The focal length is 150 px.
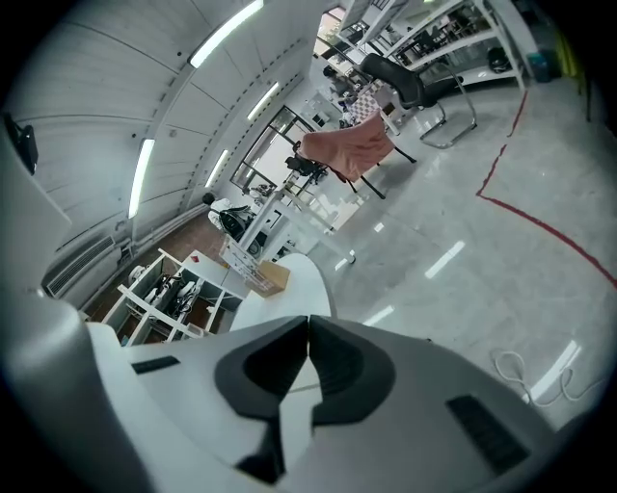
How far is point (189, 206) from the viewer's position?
3.007 metres

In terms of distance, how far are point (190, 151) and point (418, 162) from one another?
3.347 metres

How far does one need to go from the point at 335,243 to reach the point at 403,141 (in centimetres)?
143.4

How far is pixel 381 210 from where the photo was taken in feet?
3.249

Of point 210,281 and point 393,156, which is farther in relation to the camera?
point 210,281

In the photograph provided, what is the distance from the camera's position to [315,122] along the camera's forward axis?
10.399 feet

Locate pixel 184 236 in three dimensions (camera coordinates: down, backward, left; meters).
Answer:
(-0.184, -2.650, 2.795)

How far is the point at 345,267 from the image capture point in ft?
3.228

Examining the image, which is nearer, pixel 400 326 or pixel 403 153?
pixel 400 326

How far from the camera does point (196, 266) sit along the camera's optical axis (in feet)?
6.198

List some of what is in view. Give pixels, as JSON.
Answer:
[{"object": "glossy floor", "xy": [540, 288]}]

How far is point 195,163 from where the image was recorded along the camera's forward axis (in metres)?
2.283

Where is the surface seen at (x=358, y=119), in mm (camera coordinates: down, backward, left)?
(-1759, -1600, -689)

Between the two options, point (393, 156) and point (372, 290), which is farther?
point (393, 156)

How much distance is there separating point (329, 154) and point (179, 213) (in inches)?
150.70

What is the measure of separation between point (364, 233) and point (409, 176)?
1.845ft

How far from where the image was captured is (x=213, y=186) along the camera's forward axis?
11.517 ft

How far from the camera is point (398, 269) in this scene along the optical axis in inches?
25.50
